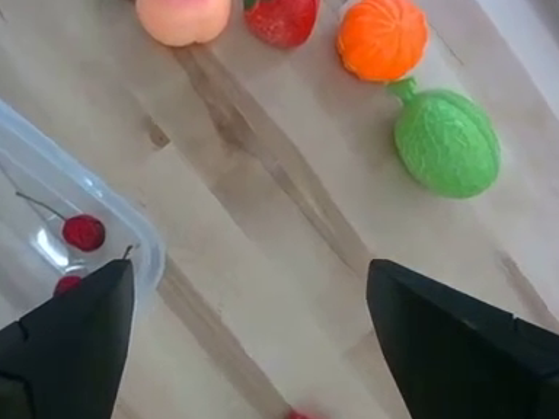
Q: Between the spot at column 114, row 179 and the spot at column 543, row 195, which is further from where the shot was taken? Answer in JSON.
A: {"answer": "spot at column 543, row 195"}
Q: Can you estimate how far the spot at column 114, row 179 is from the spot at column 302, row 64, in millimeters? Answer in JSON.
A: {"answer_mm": 137}
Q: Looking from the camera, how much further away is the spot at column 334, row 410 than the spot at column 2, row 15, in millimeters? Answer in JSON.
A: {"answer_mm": 56}
